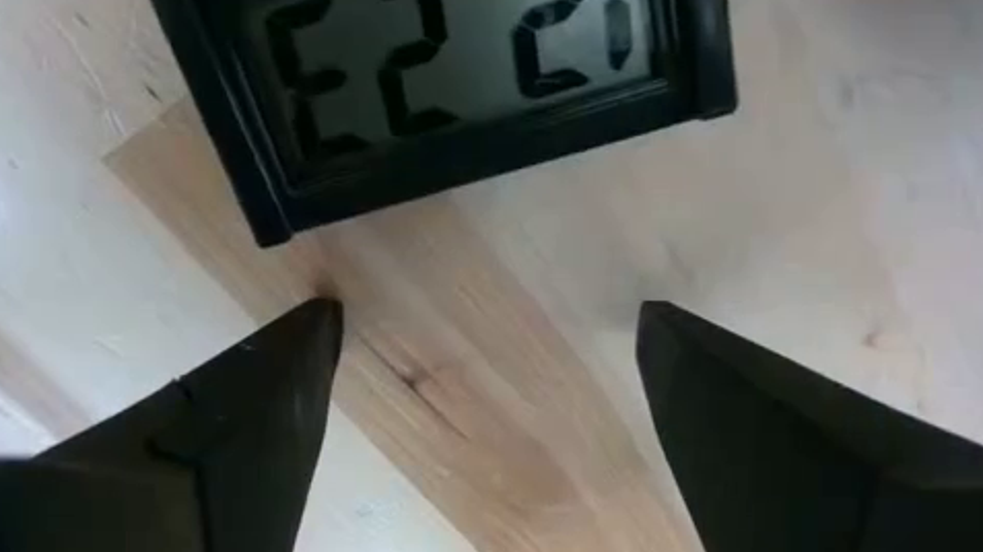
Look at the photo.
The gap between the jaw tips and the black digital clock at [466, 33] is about 52 millimetres.
